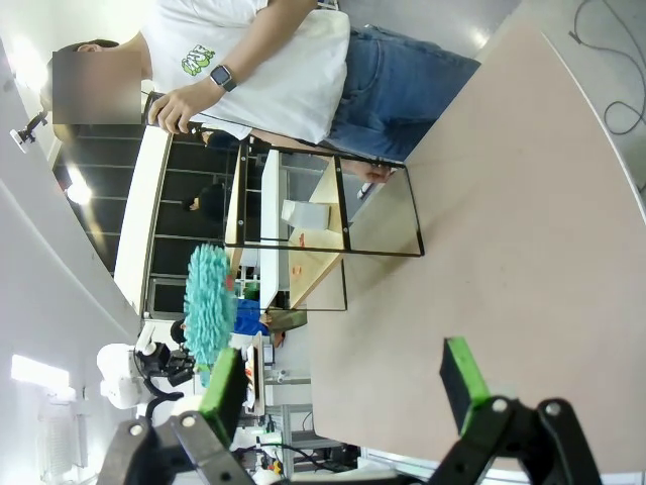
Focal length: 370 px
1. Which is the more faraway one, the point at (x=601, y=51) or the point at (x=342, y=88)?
the point at (x=601, y=51)
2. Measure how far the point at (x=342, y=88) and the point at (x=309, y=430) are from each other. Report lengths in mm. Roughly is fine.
approx. 2500 millimetres
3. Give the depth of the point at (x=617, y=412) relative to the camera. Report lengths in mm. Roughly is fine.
approx. 255 millimetres
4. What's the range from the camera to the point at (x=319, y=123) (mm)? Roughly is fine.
approx. 771 millimetres
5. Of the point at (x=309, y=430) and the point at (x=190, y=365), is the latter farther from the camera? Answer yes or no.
no
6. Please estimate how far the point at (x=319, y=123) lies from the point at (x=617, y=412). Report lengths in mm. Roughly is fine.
approx. 751 millimetres
